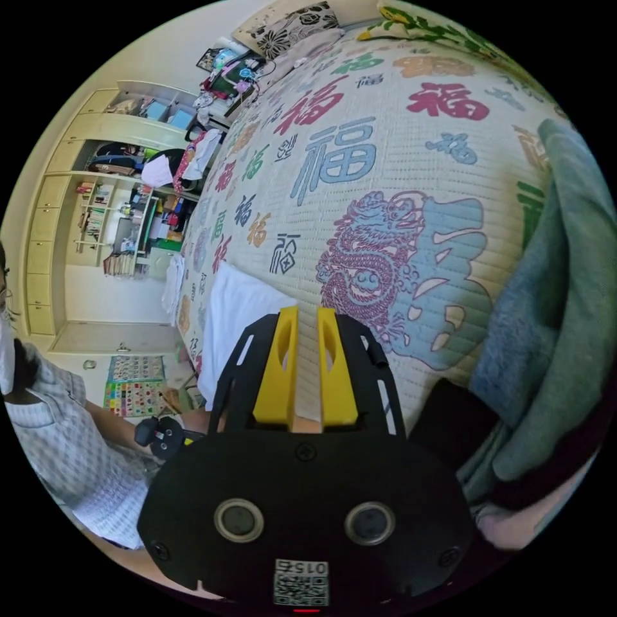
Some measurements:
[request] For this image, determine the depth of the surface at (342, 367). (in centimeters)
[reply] The surface at (342, 367) sits about 7.8 cm away.
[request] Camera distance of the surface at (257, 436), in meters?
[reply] 0.048 m, roughly.
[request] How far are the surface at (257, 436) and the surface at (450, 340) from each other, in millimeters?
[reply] The distance is about 160 mm.
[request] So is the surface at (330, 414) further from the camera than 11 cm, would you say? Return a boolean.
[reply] false
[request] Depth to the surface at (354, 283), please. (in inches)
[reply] 7.2 in.
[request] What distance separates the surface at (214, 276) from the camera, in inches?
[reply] I'd say 17.2 in.
